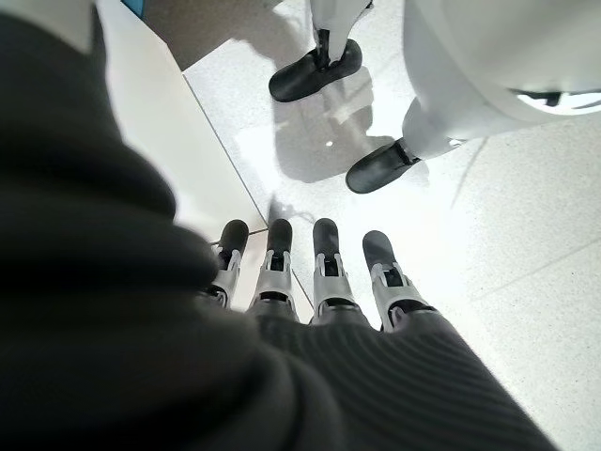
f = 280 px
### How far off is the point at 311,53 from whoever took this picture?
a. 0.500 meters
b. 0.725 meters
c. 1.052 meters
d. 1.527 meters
a.

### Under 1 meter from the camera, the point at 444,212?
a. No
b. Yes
b.

